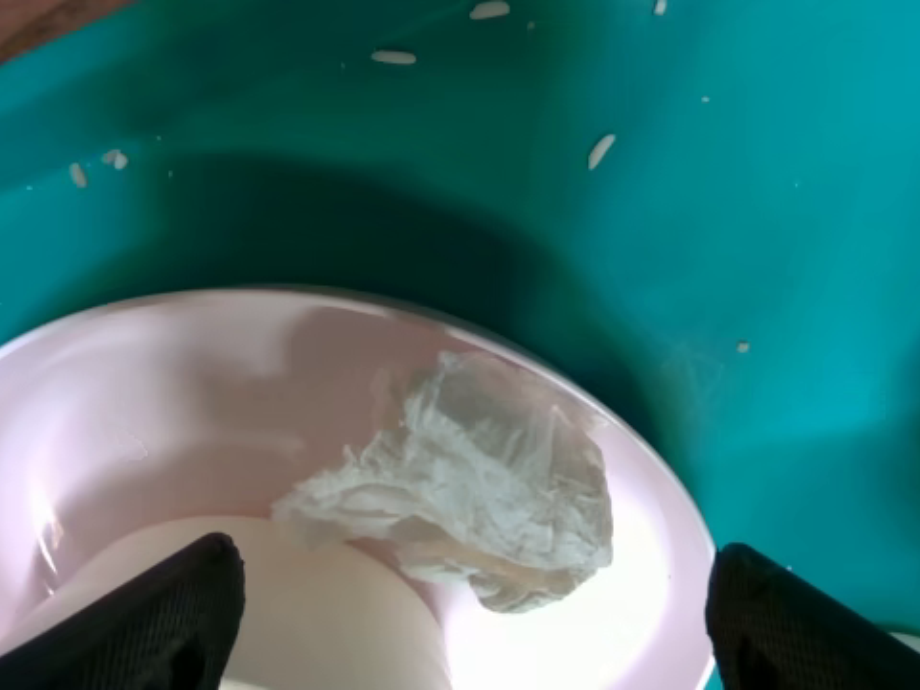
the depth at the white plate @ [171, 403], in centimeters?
Around 13.2 cm
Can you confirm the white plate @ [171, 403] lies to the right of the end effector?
No
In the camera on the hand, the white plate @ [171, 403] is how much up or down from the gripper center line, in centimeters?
0.3 cm up
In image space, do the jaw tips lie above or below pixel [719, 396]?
Below
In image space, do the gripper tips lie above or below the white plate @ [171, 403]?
Below
